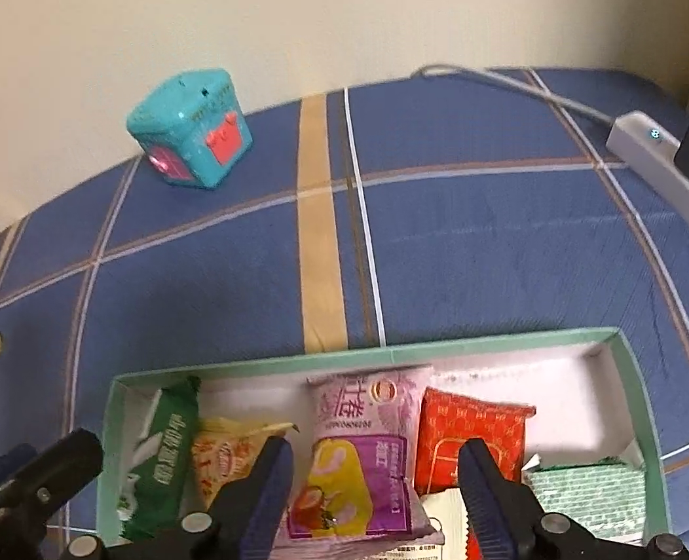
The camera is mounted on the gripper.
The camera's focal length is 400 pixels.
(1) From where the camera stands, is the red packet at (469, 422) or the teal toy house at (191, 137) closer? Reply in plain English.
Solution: In the depth comparison of the red packet at (469, 422) and the teal toy house at (191, 137), the closer one is the red packet.
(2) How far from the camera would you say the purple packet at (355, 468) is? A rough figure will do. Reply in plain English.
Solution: In this image, the depth of the purple packet at (355, 468) is roughly 133mm.
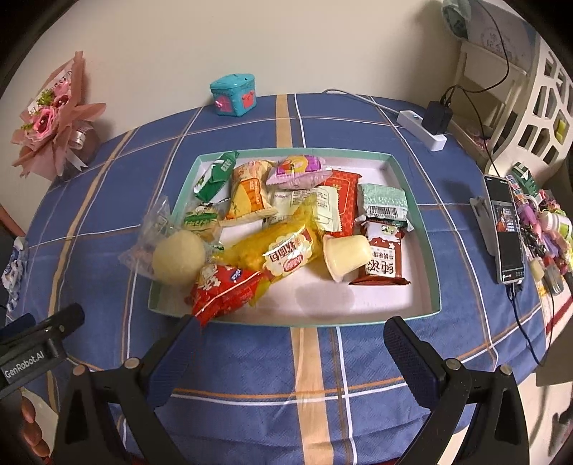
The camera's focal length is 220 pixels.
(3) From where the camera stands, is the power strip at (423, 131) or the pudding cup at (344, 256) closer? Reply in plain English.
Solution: In the depth comparison of the power strip at (423, 131) and the pudding cup at (344, 256), the closer one is the pudding cup.
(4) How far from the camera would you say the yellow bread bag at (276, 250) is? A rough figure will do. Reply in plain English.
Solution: In this image, the depth of the yellow bread bag at (276, 250) is roughly 181mm.
